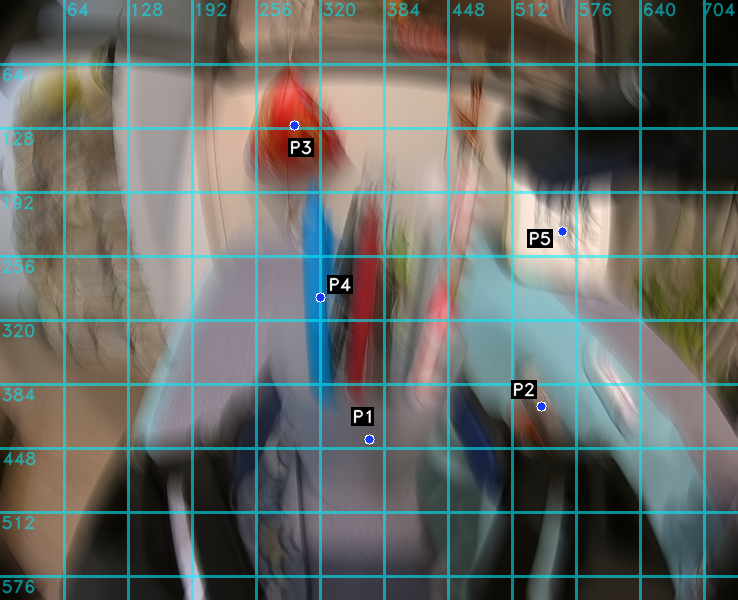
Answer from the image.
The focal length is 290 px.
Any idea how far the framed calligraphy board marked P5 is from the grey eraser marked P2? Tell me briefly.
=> Approximately 0.290 meters.
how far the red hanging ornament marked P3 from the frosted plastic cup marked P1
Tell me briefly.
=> About 0.456 meters apart.
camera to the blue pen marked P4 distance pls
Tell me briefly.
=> It's 0.117 meters away.
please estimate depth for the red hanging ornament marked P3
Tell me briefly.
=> Close to 0.387 meters.
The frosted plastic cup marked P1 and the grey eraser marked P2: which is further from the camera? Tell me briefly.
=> The grey eraser is more distant.
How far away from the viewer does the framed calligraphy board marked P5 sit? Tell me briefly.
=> Estimated at 0.338 meters.
